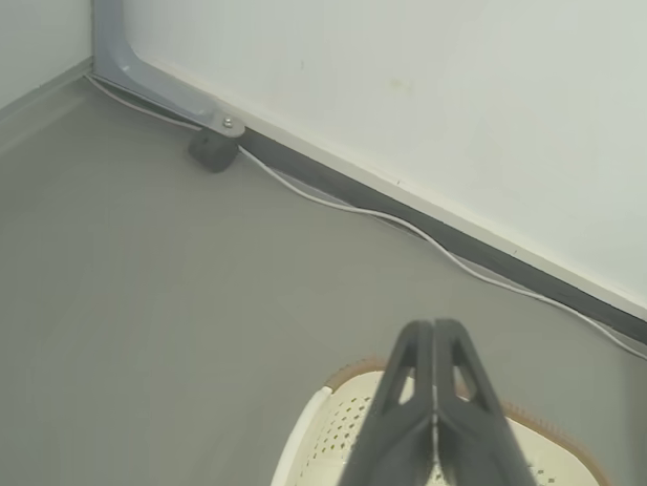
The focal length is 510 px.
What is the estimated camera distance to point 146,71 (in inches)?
32.09

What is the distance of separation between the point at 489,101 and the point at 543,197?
173 mm

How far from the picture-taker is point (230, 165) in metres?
0.854

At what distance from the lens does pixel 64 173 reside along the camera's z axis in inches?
29.79

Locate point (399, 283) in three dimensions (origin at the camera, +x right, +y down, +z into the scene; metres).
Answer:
(0.115, 0.061, 0.768)

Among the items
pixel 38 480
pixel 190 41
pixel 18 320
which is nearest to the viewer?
pixel 38 480

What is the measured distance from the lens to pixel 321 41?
28.59 inches

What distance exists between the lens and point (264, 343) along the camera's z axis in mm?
640

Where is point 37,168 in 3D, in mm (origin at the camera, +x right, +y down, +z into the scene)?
(-356, -92, 752)

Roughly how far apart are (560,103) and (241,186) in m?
0.475

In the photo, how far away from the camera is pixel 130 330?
0.615 metres

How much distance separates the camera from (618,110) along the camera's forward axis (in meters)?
0.616

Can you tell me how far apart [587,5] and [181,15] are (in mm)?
534

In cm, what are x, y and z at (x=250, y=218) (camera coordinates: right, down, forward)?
(-9.9, -3.3, 78.4)

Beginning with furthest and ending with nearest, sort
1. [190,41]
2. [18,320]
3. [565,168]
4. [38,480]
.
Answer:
[190,41] > [565,168] > [18,320] > [38,480]

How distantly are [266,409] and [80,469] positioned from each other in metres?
0.178

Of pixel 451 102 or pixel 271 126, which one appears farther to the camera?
pixel 271 126

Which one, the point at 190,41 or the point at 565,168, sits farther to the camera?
the point at 190,41

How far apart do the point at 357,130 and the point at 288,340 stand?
33.3 centimetres

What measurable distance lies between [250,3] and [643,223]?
0.633 meters

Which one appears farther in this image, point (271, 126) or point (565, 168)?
point (271, 126)

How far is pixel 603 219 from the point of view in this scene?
720 mm

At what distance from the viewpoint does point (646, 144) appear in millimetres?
626
